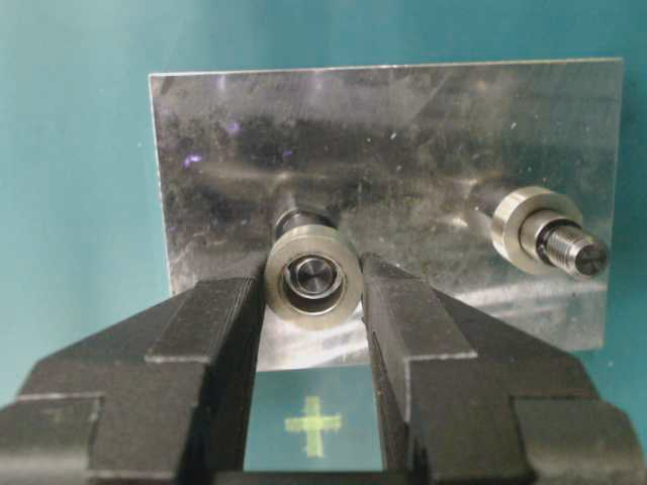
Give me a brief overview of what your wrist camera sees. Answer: A shiny rectangular metal plate with two upright posts lies on a teal surface, and each post has a metal ring on it. My dark gripper fingers reach in from the bottom, on either side of the ring on the left post. A yellow-green cross mark is visible on the surface below the plate.
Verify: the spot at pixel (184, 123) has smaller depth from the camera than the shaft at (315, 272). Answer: No
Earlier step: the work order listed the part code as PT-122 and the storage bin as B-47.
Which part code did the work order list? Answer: The work order listed part code PT-122.
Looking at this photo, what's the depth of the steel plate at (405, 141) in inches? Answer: 8.2 inches
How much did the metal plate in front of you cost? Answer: I can't tell the plate's price from a photo.
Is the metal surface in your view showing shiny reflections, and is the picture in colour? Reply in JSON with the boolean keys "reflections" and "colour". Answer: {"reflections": true, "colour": true}
